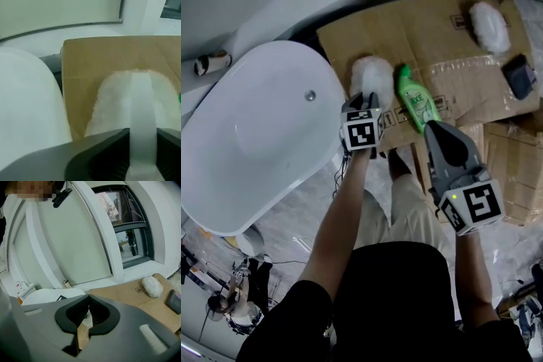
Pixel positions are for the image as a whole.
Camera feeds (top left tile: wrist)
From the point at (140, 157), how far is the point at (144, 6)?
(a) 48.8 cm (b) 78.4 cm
(a)
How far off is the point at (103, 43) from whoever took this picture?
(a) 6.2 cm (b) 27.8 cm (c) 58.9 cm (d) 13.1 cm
(b)
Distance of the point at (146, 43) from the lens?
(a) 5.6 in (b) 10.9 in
(b)
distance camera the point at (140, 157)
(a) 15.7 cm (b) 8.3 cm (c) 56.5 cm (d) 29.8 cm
(b)
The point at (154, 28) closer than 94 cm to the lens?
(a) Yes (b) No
(a)
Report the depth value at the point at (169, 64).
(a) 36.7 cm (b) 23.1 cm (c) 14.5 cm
(b)
